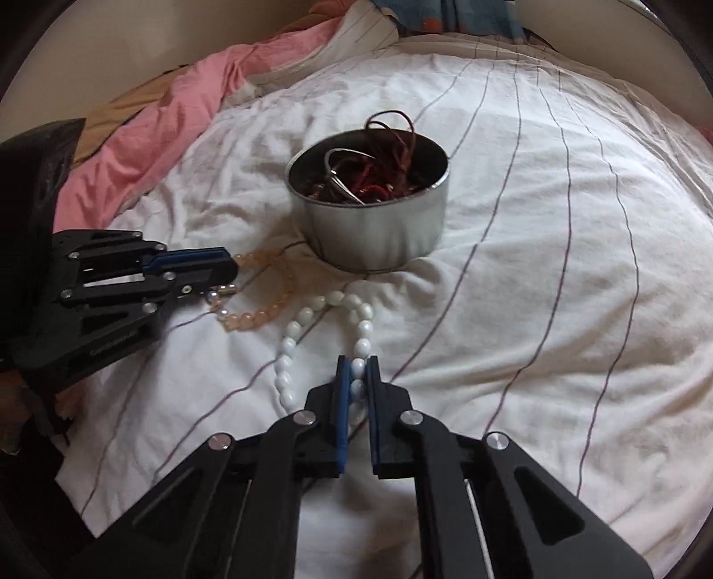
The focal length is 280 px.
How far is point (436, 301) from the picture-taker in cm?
13.5

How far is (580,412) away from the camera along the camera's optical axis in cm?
9.4

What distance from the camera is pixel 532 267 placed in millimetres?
128

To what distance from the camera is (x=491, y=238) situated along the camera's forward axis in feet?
0.477

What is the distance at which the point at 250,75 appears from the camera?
0.384 meters

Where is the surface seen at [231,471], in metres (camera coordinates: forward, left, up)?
(0.063, 0.038, -0.051)

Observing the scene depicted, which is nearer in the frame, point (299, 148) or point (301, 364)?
point (301, 364)

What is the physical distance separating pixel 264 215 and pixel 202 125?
0.299m

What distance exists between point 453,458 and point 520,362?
0.072 meters

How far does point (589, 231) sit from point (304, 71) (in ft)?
2.033

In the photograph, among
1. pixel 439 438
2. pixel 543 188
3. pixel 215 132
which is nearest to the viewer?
pixel 439 438

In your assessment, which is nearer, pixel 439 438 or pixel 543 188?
pixel 439 438

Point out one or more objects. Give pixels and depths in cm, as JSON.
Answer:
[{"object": "white beads", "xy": [290, 352], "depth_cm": 13.6}]

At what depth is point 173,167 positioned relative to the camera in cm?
29.8

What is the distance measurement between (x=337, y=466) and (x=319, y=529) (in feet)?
0.123

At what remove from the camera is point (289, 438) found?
0.073 m

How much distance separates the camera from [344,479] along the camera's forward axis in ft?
0.304

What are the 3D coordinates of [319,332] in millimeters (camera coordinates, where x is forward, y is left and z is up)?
(142, 20, -18)
